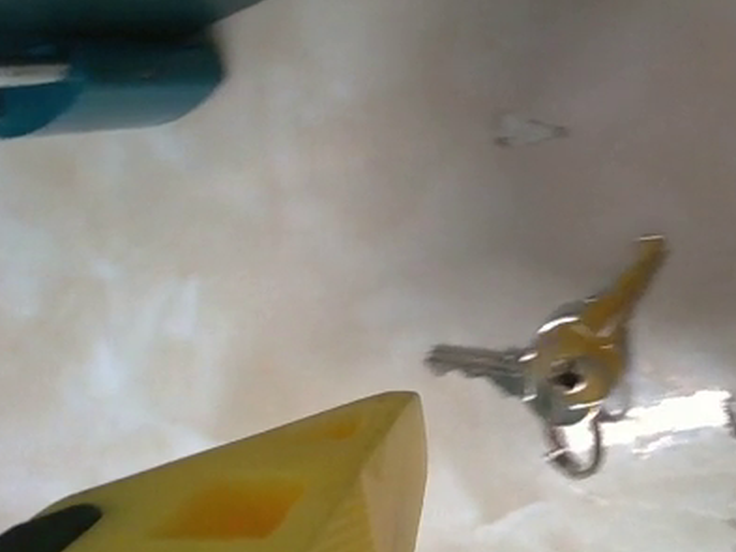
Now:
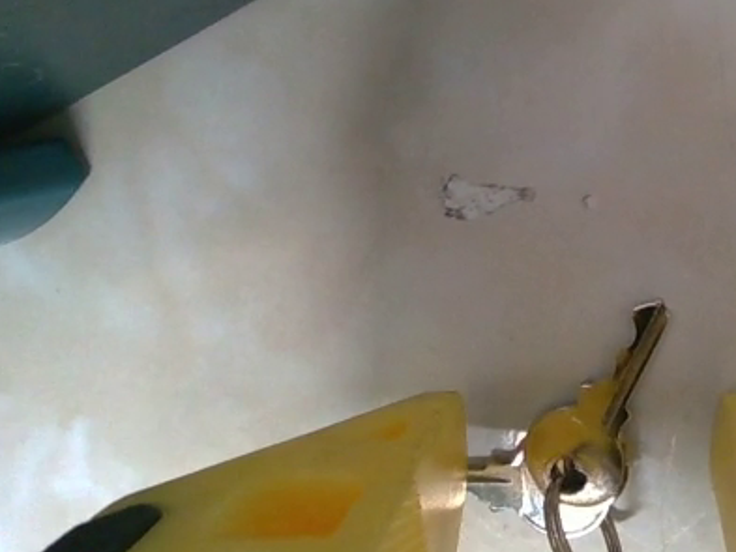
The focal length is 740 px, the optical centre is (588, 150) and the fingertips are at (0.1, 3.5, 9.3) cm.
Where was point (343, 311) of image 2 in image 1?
[407, 211]
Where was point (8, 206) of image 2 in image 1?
[166, 92]
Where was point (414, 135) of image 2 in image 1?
[478, 75]
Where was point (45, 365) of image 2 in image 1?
[175, 228]
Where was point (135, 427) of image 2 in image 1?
[237, 287]
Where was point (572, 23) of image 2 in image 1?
out of view
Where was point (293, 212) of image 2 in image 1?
[379, 126]
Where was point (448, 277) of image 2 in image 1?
[492, 193]
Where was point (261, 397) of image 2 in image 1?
[338, 275]
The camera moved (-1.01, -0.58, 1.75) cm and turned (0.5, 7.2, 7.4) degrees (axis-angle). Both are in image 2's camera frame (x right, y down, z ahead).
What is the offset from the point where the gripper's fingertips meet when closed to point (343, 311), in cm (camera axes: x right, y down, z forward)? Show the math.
Same point in image 1: (407, 211)
Lens distortion: small
Corrected for the turn = (407, 211) rotated by (-0.5, -7.2, -7.4) degrees = (315, 250)
Shift in y = 250 − 311 = -61 px
Pixels from centre = 250 − 150 = 100 px
Depth = (focal length × move down − pixels from centre × move ahead) / shift = (740 × (-0.58) − 100 × 1.75) / (-61) = (-429.2 − 175) / (-61) = -604.2 / (-61) = 9.9 cm
Right of the camera = (x − centre x) × depth / focal length = (343 − 588) × 9.9 / 740 = -3.3 cm
Down from the camera = (y − centre y) × depth / focal length = (311 − 150) × 9.9 / 740 = 2.2 cm
From the fingertips = (right, down, depth) − fingertips = (-3.3, 2.2, 9.9) − (0.1, 3.5, 9.3) = (-3.4, -1.3, 0.6) cm
Between the fingers? maybe
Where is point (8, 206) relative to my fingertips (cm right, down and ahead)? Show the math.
Same point in image 1: (166, 92)
Lens distortion: small
Corrected for the turn = (166, 92) rotated by (-0.5, -7.2, -7.4) degrees = (29, 160)
Shift in y = 160 − 206 = -46 px
Pixels from centre = 160 − 150 = 10 px
Depth = (focal length × move down − pixels from centre × move ahead) / shift = (740 × (-0.58) − 10 × 1.75) / (-46) = (-429.2 − 17.5) / (-46) = -446.7 / (-46) = 9.7 cm
Right of the camera = (x − centre x) × depth / focal length = (8 − 588) × 9.7 / 740 = -7.6 cm
Down from the camera = (y − centre y) × depth / focal length = (206 − 150) × 9.7 / 740 = 0.7 cm
From the fingertips = (right, down, depth) − fingertips = (-7.6, 0.7, 9.7) − (0.1, 3.5, 9.3) = (-7.7, -2.8, 0.4) cm
Between the fingers? no
